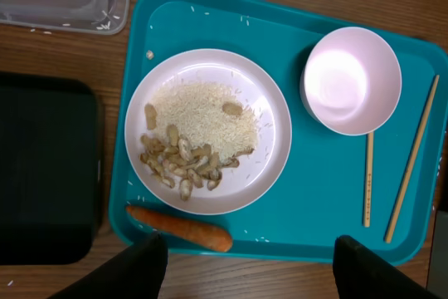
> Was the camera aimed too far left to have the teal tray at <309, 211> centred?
Yes
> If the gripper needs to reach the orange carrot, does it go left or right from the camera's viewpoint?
Left
